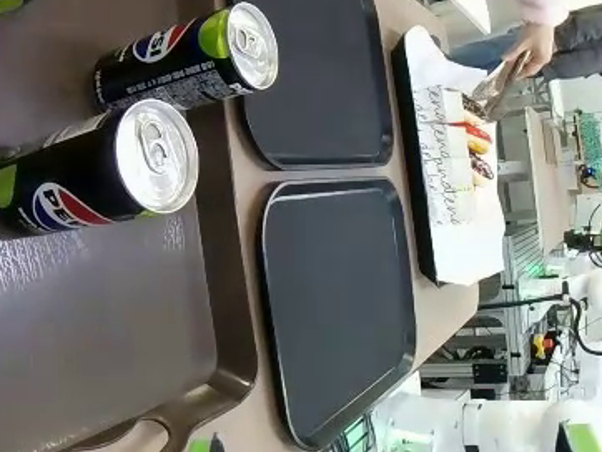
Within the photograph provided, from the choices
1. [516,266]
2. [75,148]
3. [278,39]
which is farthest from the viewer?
[516,266]

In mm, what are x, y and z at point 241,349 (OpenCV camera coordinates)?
(-50, 104, 499)

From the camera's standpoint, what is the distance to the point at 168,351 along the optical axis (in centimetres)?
46.5

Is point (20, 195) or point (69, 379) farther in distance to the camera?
point (69, 379)

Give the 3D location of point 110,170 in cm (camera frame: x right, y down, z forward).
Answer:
(-8.4, -2.5, 25.8)

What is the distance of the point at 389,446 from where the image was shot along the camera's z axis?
1054 mm

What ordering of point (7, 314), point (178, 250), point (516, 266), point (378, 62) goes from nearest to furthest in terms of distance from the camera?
point (7, 314) < point (178, 250) < point (378, 62) < point (516, 266)

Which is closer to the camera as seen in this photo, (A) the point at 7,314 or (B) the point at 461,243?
(A) the point at 7,314

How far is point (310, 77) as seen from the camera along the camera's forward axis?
0.617 metres

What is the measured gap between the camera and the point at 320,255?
618mm

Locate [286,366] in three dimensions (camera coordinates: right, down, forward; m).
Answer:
(-0.014, 0.131, 0.551)

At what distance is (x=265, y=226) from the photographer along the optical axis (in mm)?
539

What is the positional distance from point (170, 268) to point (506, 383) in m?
2.307

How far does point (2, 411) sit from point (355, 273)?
43.4 cm

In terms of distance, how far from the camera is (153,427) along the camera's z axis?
1.406 ft

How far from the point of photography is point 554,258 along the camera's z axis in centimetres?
231.7

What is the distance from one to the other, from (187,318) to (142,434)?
0.106m

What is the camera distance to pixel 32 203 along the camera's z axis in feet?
0.979

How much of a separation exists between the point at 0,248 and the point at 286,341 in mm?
294

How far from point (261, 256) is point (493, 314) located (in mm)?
2103

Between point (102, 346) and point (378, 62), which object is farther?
point (378, 62)

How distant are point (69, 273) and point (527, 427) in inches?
33.17

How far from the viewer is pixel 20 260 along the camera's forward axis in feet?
1.133
